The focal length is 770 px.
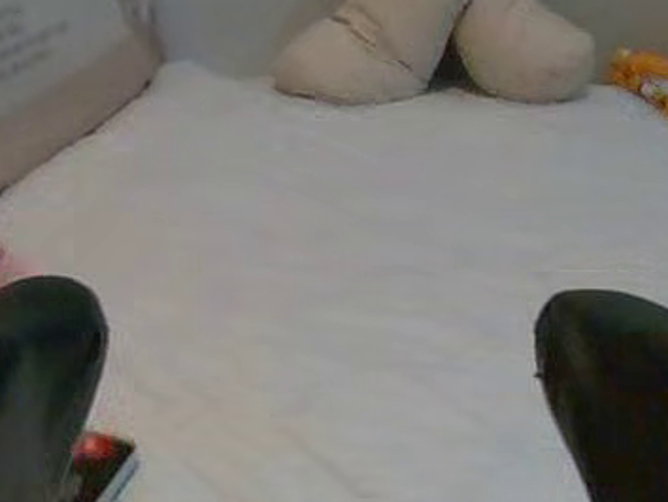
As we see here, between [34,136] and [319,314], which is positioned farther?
[34,136]

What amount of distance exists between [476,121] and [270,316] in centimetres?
57.4

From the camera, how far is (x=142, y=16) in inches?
48.11

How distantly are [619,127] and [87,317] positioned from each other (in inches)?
41.26

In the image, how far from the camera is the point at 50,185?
2.612 ft

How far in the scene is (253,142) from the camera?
95.5 cm

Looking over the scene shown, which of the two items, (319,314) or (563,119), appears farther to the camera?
(563,119)

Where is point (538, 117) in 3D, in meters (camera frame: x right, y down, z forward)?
(0.278, -0.182, 1.084)

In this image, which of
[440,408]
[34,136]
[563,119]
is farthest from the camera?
[563,119]

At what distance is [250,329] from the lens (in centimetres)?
56.8

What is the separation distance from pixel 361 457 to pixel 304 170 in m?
0.476

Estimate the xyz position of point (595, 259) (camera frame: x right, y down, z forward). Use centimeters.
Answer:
(22.7, 0.8, 69.6)

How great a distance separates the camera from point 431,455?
45.3 cm

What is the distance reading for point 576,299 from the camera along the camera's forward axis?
0.329ft

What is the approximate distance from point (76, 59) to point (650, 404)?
1.007 meters

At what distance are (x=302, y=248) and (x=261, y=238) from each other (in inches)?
1.65

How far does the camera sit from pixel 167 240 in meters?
0.697

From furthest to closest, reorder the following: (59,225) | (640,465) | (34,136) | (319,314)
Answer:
(34,136)
(59,225)
(319,314)
(640,465)

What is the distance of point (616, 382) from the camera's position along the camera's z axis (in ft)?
0.286

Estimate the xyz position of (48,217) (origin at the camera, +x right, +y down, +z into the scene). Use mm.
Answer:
(-278, -31, 723)

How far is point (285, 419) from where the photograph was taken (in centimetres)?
47.3

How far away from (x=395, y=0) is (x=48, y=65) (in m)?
0.515

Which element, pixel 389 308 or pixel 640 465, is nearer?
pixel 640 465
